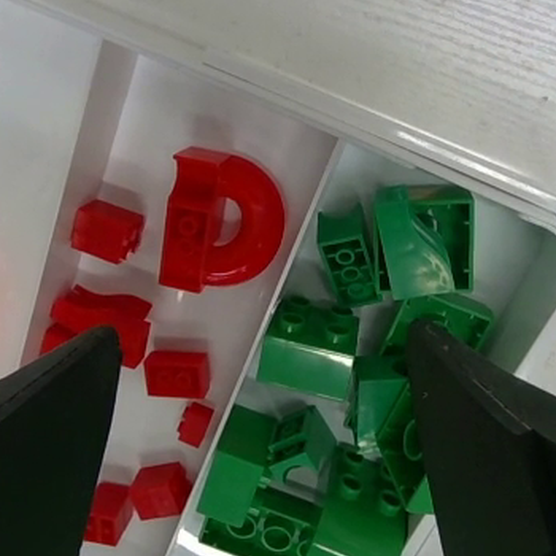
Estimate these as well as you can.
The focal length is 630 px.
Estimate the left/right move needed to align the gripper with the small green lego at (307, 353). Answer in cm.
Right by 1.3cm.
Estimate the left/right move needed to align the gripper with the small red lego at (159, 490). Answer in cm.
Left by 4.7cm.
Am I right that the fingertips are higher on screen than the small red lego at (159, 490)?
Yes.
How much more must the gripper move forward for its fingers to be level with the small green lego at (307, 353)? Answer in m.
Approximately 0.030m.
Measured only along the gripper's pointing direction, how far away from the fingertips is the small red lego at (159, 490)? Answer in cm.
Approximately 1.3cm.
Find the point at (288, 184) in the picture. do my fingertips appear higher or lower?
Lower.
